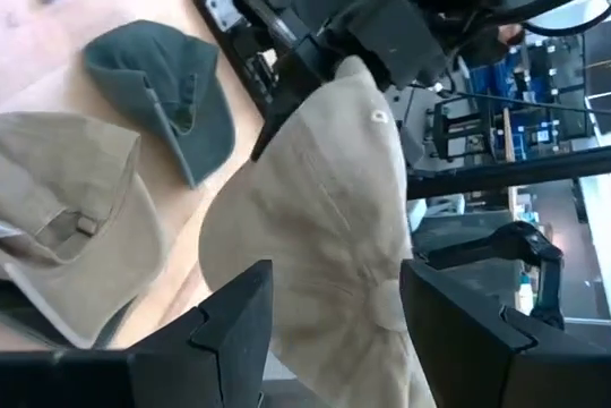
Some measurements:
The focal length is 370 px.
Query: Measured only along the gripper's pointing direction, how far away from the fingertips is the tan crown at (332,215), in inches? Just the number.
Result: 1.9
